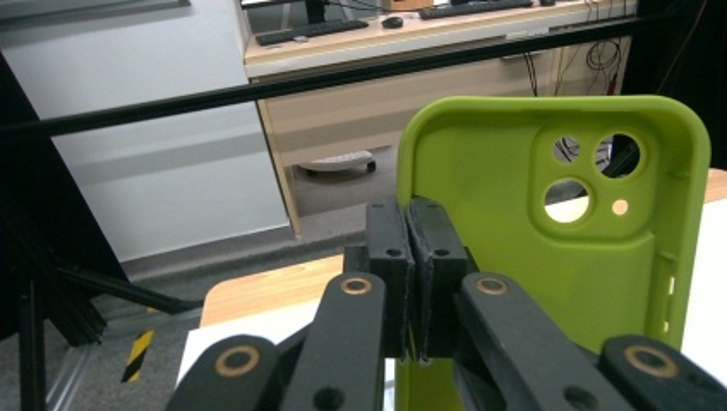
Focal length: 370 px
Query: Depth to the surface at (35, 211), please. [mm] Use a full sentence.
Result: The z-distance from the camera to the surface at (35, 211) is 1077 mm.
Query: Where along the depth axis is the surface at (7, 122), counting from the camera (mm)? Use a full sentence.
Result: The estimated depth of the surface at (7, 122) from the camera is 943 mm.
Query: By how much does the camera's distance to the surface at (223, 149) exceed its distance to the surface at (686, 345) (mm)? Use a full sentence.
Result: With the surface at (686, 345) set to zero depth, the surface at (223, 149) sits at 1013 mm.
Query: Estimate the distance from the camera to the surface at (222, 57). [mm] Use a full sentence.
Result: The distance from the camera to the surface at (222, 57) comes out to 1188 mm.
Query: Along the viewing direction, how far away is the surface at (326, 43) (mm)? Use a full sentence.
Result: Looking through the camera, the surface at (326, 43) is about 1312 mm away.
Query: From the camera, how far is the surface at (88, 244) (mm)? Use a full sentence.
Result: The distance from the camera to the surface at (88, 244) comes out to 1171 mm.
